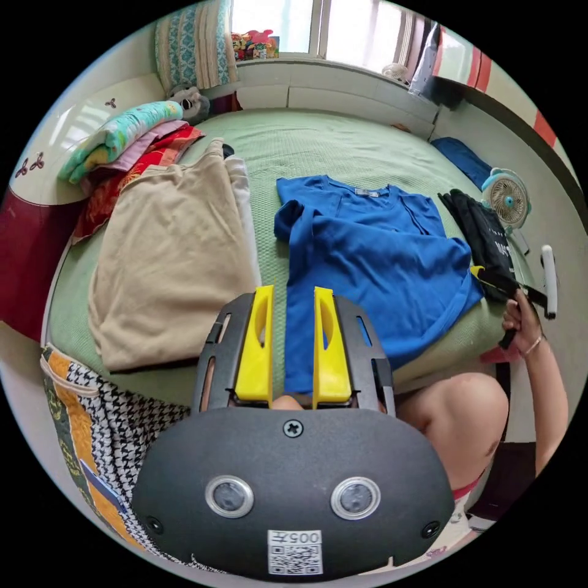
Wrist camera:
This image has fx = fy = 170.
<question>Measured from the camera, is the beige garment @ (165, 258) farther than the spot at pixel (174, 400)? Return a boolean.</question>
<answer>false</answer>
